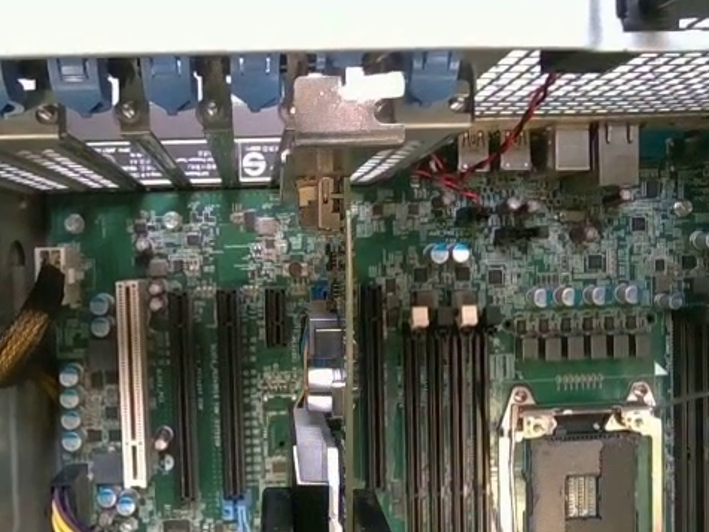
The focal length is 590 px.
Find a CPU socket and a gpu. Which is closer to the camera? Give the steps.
CPU socket: at (581, 488), depth ~ 26.2 cm
Gpu: at (316, 437), depth ~ 13.6 cm
Comparison: 13.6 < 26.2
Closer: gpu
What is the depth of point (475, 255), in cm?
25.8
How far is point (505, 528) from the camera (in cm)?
26.0
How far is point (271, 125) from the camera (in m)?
0.154
